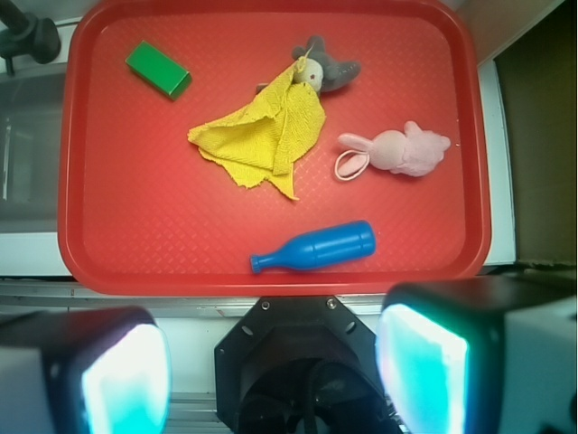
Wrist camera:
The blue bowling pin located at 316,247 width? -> 3.3 centimetres.
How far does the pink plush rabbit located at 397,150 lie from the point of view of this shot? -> 25.9 centimetres.
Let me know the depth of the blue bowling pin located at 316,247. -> 25.5 centimetres.
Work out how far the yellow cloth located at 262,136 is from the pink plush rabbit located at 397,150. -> 12.0 centimetres.
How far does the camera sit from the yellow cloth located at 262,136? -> 26.6 centimetres.
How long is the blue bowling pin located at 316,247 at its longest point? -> 11.1 centimetres.
